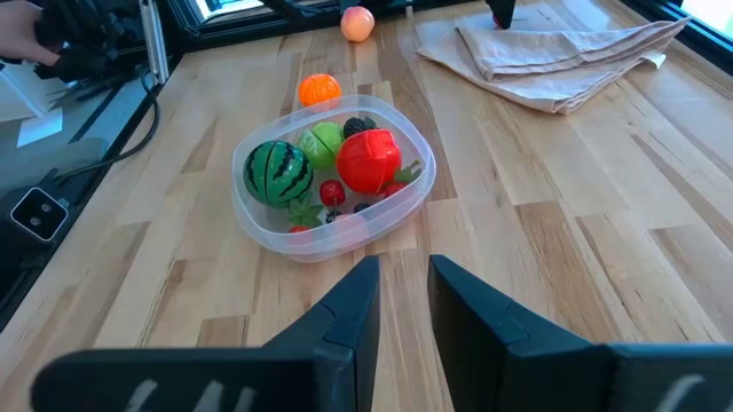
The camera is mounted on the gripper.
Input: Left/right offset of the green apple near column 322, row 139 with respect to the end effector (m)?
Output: 0.057 m left.
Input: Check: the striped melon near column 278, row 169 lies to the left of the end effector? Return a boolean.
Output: True
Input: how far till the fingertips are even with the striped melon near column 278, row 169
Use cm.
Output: About 19.9 cm.
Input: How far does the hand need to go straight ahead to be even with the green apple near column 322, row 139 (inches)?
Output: About 9.2 in.
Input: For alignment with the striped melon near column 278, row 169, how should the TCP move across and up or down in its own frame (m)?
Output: 0.089 m left, then 0.021 m down.
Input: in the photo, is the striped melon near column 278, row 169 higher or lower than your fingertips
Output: Higher.
